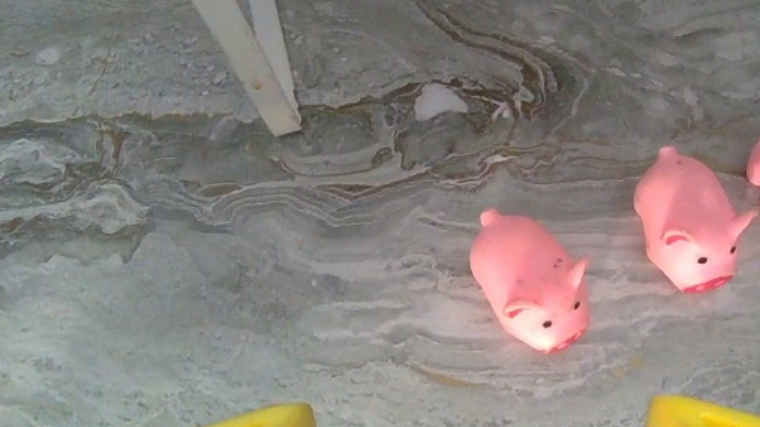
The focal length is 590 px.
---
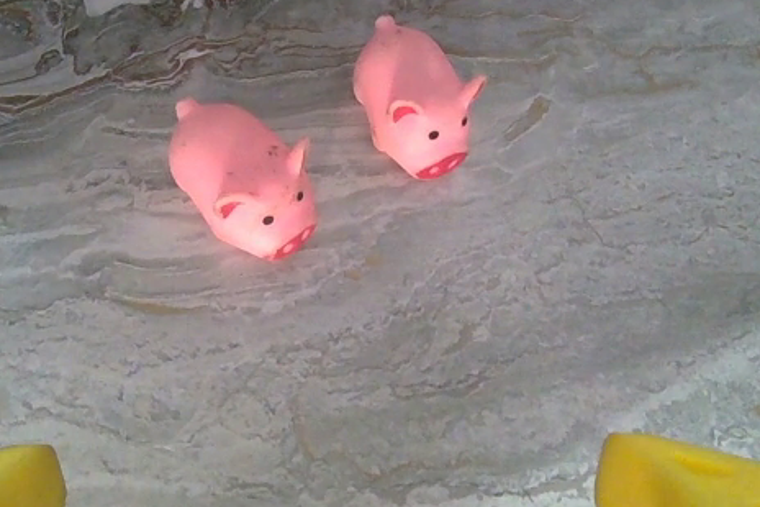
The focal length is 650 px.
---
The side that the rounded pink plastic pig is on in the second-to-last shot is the right.
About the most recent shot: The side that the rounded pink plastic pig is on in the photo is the left.
